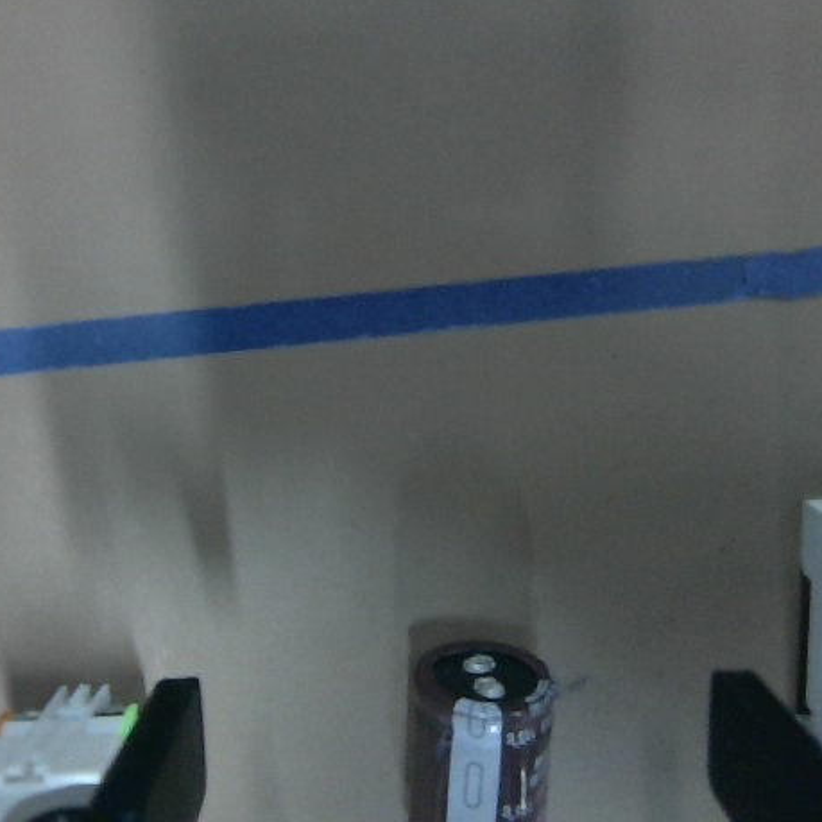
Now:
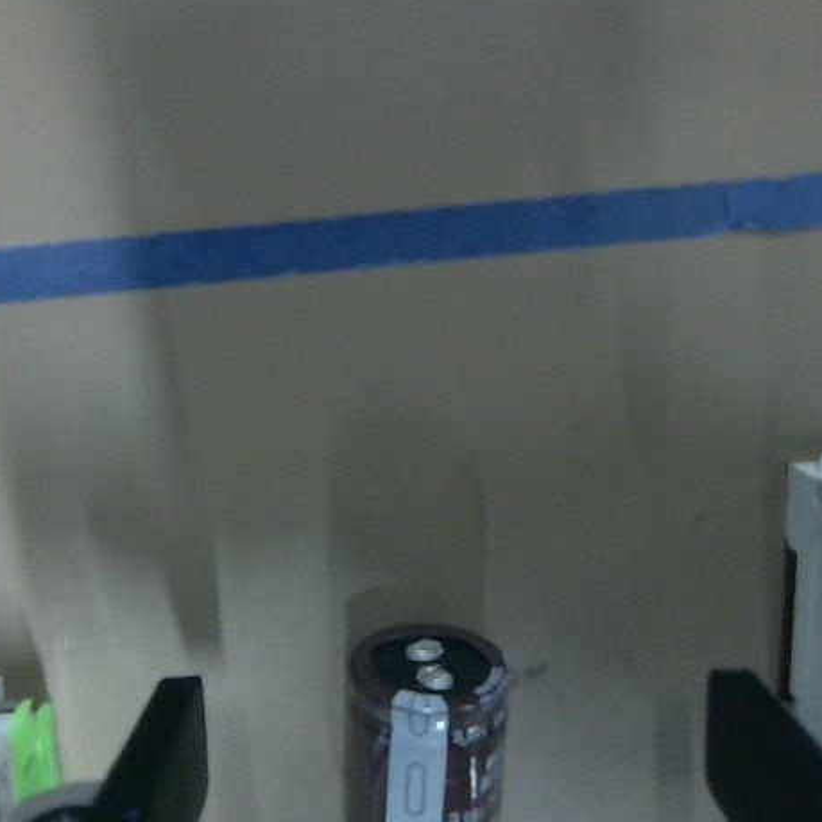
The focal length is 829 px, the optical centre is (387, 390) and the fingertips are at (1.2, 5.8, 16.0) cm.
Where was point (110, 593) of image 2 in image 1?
[204, 613]
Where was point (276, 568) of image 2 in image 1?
[347, 593]
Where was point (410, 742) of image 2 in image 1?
[469, 743]
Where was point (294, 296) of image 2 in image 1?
[366, 356]
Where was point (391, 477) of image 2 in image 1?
[449, 513]
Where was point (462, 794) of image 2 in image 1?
[514, 790]
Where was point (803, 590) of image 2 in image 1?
[816, 613]
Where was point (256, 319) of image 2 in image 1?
[332, 377]
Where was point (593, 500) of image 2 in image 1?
[628, 533]
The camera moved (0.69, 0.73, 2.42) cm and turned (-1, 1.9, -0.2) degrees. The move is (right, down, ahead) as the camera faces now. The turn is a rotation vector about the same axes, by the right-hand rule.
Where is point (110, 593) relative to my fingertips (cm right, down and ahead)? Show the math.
Match in image 1: (204, 613)
Lens distortion: small
Without the rotation = (204, 613) rotated by (1, -1.9, 0.2) degrees = (175, 599)
Disparity in x = 175 - 110 = 65 px
Pixels from centre = 175 - 387 = -212 px
Depth = (focal length * move right - pixels from centre * move ahead) / disparity = (829 * 0.69 - (-212) * 2.42) / 65 = (572.01 - (-513.04)) / 65 = 1085.05 / 65 = 16.7 cm
Right of the camera = (x - centre x) * depth / focal length = (110 - 387) * 16.7 / 829 = -5.6 cm
Down from the camera = (y - centre y) * depth / focal length = (593 - 390) * 16.7 / 829 = 4.1 cm
From the fingertips = (right, down, depth) - fingertips = (-5.6, 4.1, 16.7) - (1.2, 5.8, 16.0) = (-6.8, -1.7, 0.7) cm
Would the fingertips close on that exact spot? no
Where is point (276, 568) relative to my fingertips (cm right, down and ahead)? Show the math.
Match in image 1: (347, 593)
Lens distortion: small
Without the rotation = (347, 593) rotated by (1, -1.9, 0.2) degrees = (319, 578)
Disparity in x = 319 - 276 = 43 px
Pixels from centre = 319 - 387 = -68 px
Depth = (focal length * move right - pixels from centre * move ahead) / disparity = (829 * 0.69 - (-68) * 2.42) / 43 = (572.01 - (-164.56)) / 43 = 736.57 / 43 = 17.1 cm
Right of the camera = (x - centre x) * depth / focal length = (276 - 387) * 17.1 / 829 = -2.3 cm
Down from the camera = (y - centre y) * depth / focal length = (568 - 390) * 17.1 / 829 = 3.7 cm
From the fingertips = (right, down, depth) - fingertips = (-2.3, 3.7, 17.1) - (1.2, 5.8, 16.0) = (-3.5, -2.1, 1.1) cm
Would the fingertips close on that exact spot? no
